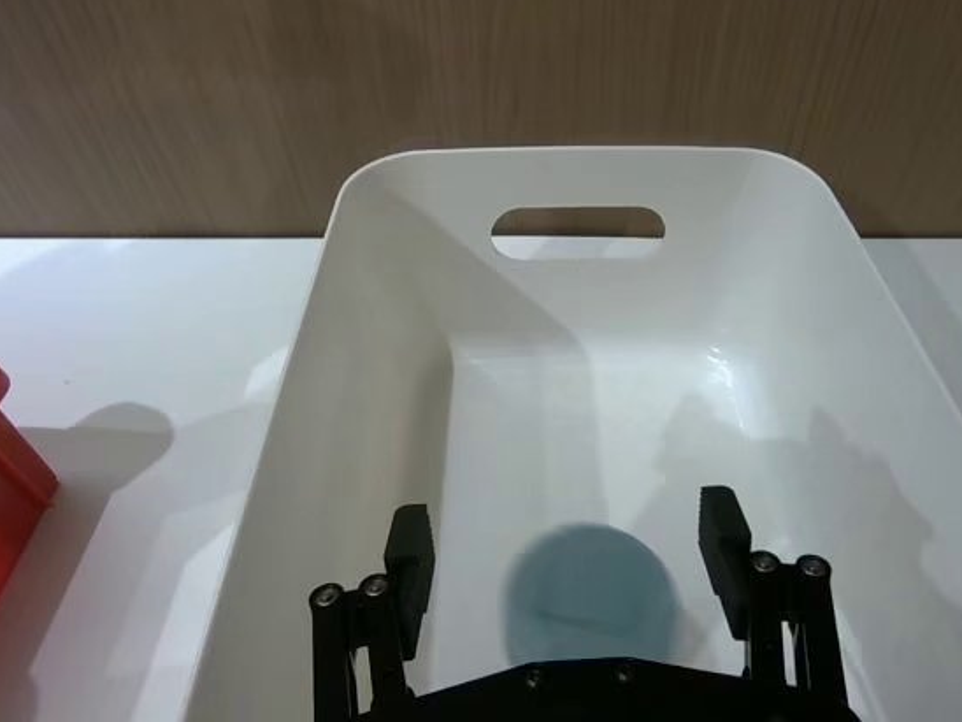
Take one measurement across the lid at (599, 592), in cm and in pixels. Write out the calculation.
True size ≈ 6.9 cm
Edges: (506, 596), (675, 590)
Size in the image = √((675 − 506)² + (596 − 590)²) = 169 px
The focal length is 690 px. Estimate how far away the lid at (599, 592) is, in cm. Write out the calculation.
Depth = focal length × true size ÷ size in the image = 690 × 6.9 ÷ 169 = 28.2 cm
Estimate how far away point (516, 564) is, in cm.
28.9
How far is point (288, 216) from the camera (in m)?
0.429
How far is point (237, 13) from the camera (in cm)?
33.9
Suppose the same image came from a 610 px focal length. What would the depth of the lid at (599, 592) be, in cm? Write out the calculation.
Depth = focal length × true size ÷ size in the image = 610 × 6.9 ÷ 169 = 24.9 cm
